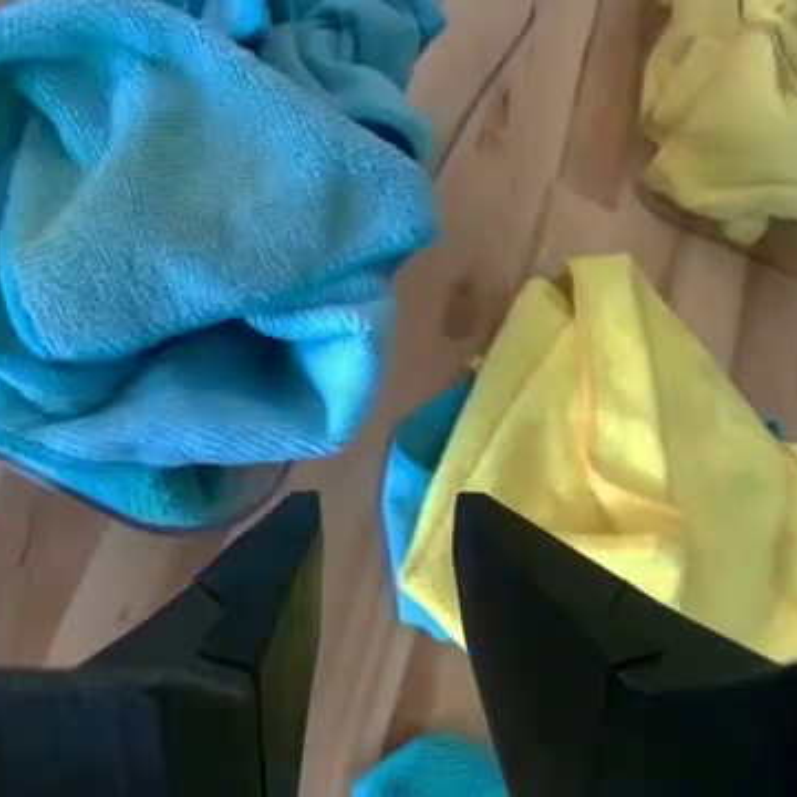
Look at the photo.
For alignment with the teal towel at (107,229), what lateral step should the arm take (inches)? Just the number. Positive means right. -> -2.5
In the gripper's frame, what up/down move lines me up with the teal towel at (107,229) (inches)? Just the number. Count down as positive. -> -1.4
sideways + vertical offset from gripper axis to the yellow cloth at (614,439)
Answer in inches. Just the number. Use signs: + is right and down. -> 4.3, 2.5
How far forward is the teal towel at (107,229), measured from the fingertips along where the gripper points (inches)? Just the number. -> 3.1
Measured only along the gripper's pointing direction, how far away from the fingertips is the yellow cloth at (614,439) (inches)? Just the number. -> 7.3
